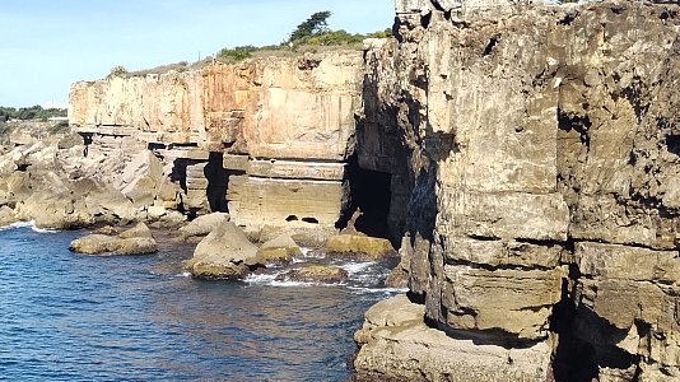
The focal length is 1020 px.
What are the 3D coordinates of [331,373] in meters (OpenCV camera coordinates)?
(-0.30, 6.35, 35.20)

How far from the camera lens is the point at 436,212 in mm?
34042

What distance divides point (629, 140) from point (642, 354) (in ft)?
21.0

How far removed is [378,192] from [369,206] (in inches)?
61.6

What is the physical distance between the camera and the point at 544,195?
31123mm

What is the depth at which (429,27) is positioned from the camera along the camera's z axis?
110 ft

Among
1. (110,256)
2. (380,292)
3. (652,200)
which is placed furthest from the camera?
(110,256)

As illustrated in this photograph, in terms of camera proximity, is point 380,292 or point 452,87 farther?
point 380,292

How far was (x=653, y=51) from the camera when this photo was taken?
31.2m

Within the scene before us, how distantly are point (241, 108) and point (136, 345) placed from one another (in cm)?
3609

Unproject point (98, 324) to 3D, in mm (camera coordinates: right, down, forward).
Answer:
(-10516, 5785, 43507)

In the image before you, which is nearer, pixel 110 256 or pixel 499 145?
pixel 499 145

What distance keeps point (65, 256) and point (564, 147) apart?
4018 centimetres

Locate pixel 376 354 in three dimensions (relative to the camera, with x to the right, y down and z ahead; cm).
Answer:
(115, 527, 3279)

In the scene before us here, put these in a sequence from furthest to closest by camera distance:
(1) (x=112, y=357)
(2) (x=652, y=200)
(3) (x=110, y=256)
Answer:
1. (3) (x=110, y=256)
2. (1) (x=112, y=357)
3. (2) (x=652, y=200)

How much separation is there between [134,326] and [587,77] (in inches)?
862

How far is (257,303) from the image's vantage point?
47.9 m

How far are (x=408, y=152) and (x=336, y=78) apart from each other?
15.8m

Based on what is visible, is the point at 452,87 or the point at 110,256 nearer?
the point at 452,87

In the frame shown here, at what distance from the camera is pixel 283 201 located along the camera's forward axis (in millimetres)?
69583

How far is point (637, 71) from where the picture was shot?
31.3 meters

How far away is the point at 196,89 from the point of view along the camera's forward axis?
261ft

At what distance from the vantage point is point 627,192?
98.8ft
